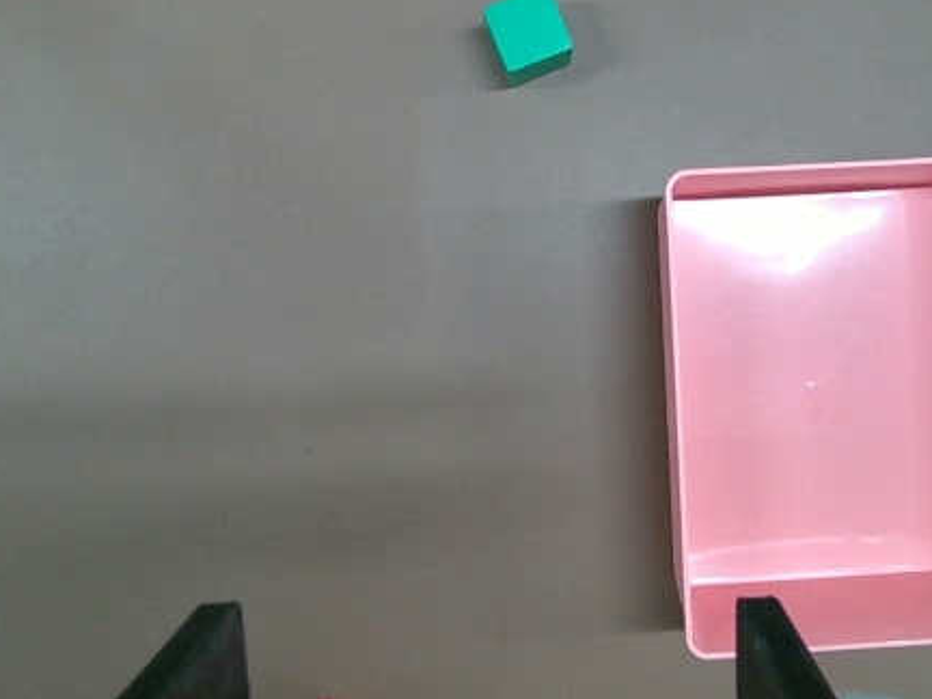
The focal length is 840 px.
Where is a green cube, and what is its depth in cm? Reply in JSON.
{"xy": [525, 22], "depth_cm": 58.2}
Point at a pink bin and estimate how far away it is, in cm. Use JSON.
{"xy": [851, 303], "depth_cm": 64.0}
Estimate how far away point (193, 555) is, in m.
0.645
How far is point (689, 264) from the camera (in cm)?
63.7
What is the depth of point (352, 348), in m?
0.638
